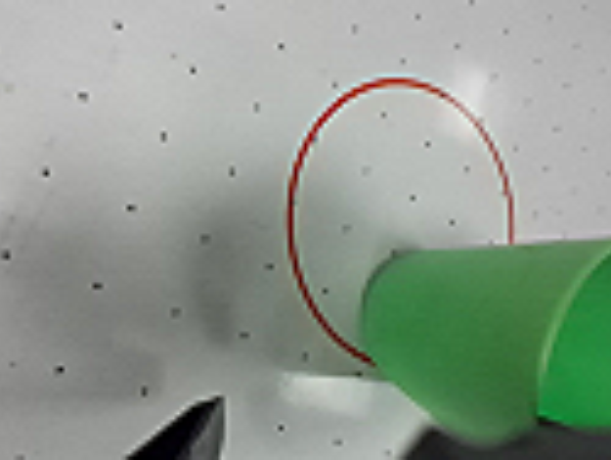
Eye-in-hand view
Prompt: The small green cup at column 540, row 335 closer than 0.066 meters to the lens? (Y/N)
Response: N

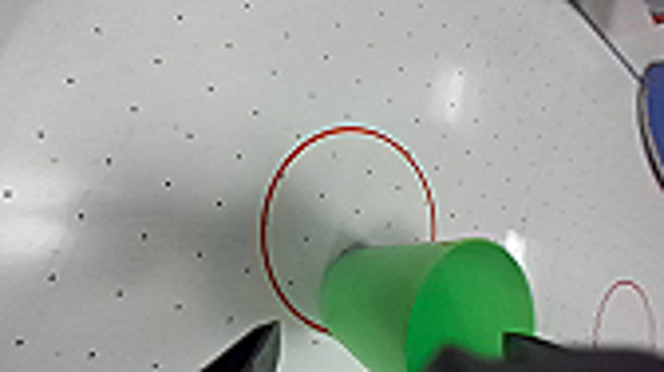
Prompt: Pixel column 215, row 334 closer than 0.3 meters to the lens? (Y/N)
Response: Y

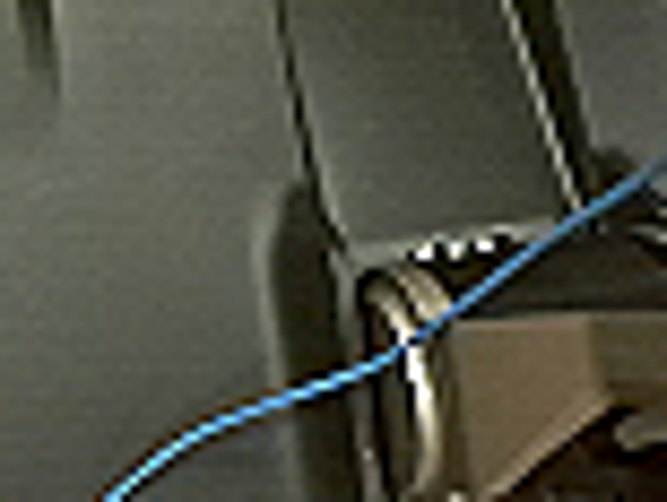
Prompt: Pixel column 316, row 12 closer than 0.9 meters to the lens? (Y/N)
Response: Y

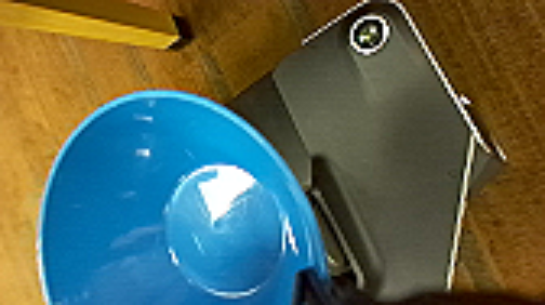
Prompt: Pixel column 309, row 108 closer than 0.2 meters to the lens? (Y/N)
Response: N

